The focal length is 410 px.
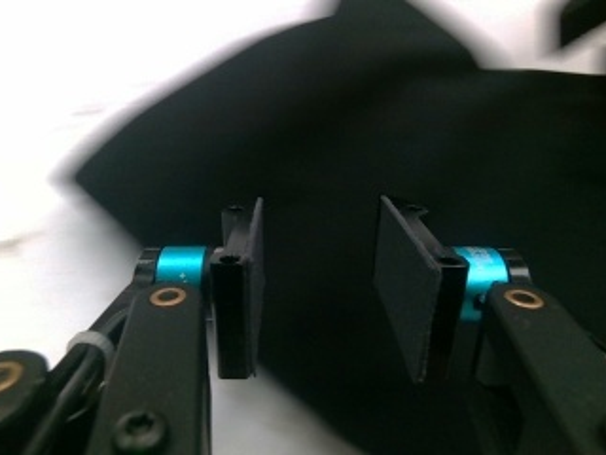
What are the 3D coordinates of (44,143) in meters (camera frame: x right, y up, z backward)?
(-0.117, 0.038, -0.180)

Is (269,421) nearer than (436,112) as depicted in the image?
Yes

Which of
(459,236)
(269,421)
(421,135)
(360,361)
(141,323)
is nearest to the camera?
(141,323)

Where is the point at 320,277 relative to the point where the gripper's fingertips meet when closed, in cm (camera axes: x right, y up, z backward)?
(0.2, -1.8, -5.3)

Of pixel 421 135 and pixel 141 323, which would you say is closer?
pixel 141 323

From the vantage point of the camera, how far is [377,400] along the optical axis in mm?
134

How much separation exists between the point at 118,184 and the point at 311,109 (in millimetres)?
92

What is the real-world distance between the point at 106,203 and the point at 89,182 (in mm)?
13

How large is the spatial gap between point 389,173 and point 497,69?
0.111 m

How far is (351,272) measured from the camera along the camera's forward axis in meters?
0.168

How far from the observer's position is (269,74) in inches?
7.76

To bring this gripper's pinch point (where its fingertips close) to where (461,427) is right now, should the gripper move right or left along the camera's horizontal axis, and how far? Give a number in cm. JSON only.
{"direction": "right", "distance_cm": 4.6}

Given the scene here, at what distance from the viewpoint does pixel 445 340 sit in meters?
0.083

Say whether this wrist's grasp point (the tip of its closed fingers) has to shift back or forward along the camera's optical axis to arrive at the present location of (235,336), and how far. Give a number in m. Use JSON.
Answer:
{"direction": "back", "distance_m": 0.030}

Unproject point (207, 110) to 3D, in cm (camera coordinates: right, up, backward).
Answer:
(-4.3, 5.2, -18.3)

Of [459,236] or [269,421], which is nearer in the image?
[269,421]

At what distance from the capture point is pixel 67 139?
182 mm

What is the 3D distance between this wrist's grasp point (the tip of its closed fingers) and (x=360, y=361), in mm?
57

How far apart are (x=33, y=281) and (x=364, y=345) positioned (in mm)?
121

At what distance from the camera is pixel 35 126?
185mm

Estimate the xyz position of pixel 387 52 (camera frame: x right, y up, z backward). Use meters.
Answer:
(0.045, 0.093, -0.220)

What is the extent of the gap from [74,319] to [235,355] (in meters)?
0.084

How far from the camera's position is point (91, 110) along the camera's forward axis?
0.195 m

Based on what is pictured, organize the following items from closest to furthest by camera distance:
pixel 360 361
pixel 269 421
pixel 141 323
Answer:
pixel 141 323, pixel 269 421, pixel 360 361

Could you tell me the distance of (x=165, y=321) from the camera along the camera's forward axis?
64 millimetres

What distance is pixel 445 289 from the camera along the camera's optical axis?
7.9 centimetres

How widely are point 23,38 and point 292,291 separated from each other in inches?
8.26
